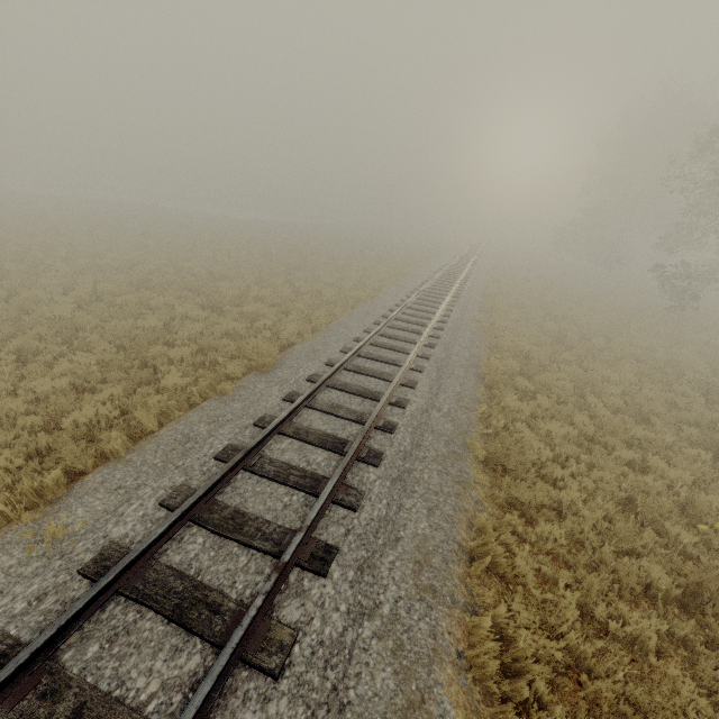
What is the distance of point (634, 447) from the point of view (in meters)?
8.81

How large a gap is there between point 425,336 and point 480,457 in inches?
224

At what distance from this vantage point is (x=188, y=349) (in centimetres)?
1000

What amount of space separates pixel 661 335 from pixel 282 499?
21.4 metres

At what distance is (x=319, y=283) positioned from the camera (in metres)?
20.1

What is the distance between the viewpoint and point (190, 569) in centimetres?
417

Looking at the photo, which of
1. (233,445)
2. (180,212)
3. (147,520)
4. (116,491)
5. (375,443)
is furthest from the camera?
(180,212)

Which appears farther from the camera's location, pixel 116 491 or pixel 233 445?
pixel 233 445

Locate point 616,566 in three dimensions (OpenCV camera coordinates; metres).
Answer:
(3.68, 2.98, 5.16)

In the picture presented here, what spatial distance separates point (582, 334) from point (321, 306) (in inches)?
479

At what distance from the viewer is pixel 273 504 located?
5168 millimetres

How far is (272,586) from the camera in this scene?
388 cm

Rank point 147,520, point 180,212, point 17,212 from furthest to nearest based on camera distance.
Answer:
point 180,212 → point 17,212 → point 147,520

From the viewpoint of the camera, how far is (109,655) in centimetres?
334

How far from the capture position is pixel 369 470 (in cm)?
609

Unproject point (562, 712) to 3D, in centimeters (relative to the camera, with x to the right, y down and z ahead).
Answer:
(205, 358, 364)

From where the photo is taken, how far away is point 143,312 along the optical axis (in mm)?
12648

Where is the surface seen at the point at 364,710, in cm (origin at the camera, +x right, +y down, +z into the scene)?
(5, 325, 332)

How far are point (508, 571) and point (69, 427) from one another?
7788 millimetres

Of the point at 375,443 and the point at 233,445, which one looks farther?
the point at 375,443

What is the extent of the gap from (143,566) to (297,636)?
1.91 m

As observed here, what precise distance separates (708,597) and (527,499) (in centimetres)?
258

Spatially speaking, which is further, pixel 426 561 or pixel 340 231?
pixel 340 231
